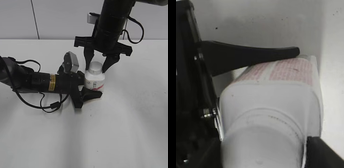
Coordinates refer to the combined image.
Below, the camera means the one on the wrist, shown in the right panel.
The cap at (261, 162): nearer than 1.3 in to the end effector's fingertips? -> yes
